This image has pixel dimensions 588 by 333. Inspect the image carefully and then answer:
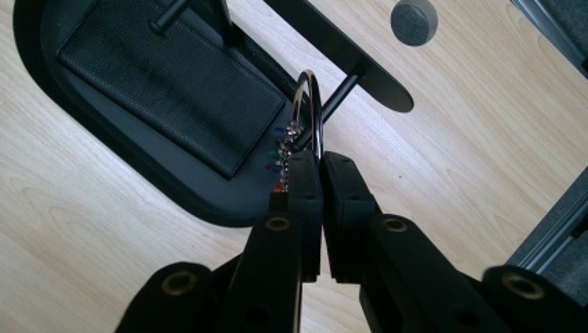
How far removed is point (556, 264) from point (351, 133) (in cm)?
139.2

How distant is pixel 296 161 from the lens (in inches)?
4.40

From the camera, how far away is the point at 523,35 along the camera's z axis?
0.317 metres

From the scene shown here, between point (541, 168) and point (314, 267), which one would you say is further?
point (541, 168)

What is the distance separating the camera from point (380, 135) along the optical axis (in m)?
0.311

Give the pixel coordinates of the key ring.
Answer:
(314, 104)

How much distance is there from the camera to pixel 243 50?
11.44 inches

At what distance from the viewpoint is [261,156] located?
300 millimetres

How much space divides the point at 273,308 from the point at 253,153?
255 mm

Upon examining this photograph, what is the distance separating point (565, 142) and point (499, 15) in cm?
15.6

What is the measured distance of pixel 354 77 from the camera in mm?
127

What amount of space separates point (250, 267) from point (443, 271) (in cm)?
3.7

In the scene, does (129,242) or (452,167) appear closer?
(129,242)

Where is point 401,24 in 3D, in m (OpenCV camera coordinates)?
(0.110, -0.144, 0.305)

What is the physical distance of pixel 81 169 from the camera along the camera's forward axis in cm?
28.8

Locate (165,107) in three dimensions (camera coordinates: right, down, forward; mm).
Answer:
(-124, -57, 291)

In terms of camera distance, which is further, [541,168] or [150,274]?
[541,168]

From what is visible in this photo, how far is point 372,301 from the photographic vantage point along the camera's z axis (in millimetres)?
72
